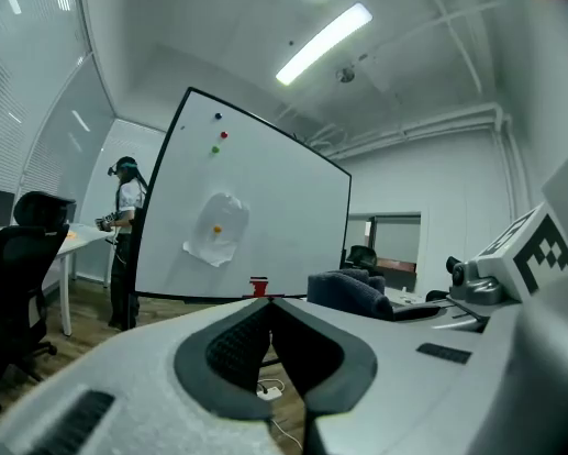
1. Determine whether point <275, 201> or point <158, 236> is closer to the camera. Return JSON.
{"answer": "point <158, 236>"}
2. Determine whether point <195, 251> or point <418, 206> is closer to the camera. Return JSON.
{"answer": "point <195, 251>"}
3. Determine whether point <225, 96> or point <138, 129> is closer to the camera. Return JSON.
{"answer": "point <138, 129>"}
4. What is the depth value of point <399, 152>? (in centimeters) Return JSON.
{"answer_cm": 216}
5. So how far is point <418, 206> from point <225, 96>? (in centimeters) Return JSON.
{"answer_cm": 341}
